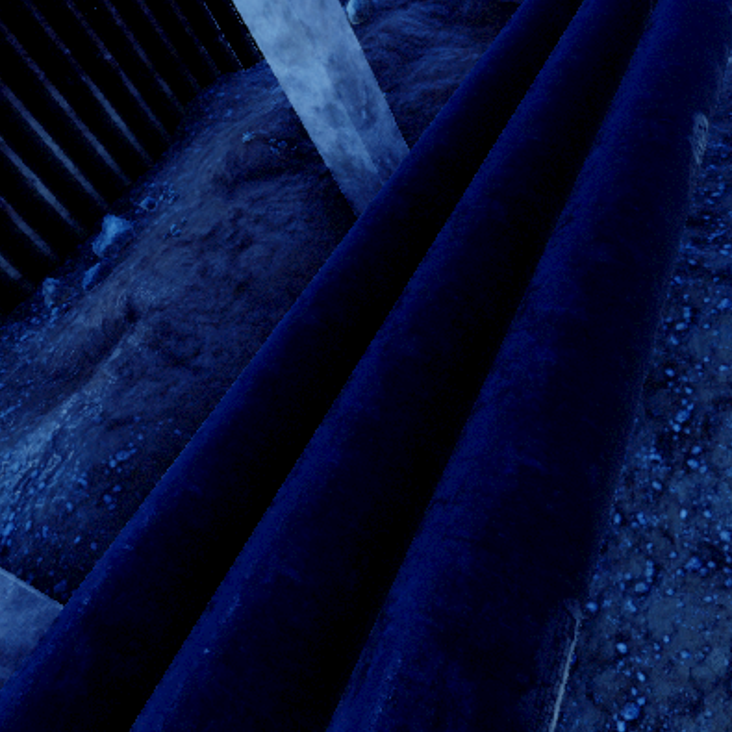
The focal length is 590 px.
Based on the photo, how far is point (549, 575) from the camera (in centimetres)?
216

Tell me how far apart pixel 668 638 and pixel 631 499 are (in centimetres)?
93

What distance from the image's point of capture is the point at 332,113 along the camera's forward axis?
17.9 feet

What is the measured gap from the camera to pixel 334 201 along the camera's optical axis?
6671mm

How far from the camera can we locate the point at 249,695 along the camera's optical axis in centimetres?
233

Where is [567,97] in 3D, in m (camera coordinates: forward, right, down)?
(4.27, 1.54, -2.06)

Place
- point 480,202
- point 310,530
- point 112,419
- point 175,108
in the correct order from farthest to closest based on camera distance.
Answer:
1. point 175,108
2. point 112,419
3. point 480,202
4. point 310,530

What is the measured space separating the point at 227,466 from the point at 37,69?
6885 millimetres

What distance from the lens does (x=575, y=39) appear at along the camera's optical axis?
4.76m

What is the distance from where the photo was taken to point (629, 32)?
494 cm

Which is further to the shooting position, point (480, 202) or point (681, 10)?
point (681, 10)

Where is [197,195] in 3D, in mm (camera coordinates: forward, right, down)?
(7321, -2128, -2189)

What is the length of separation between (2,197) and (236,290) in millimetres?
3522

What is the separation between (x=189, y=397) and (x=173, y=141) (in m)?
5.13

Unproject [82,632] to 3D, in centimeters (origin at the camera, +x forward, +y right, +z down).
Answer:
(284, -126, 116)

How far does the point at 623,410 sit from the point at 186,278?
4.93 m

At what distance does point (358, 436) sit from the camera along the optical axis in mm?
2846

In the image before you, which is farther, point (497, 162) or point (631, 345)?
point (497, 162)

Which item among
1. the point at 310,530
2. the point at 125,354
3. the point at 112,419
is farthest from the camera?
the point at 125,354

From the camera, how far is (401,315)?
3.29 metres

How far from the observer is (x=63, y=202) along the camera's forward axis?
781 cm

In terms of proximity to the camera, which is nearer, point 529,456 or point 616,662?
point 529,456

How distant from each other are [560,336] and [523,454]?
62cm
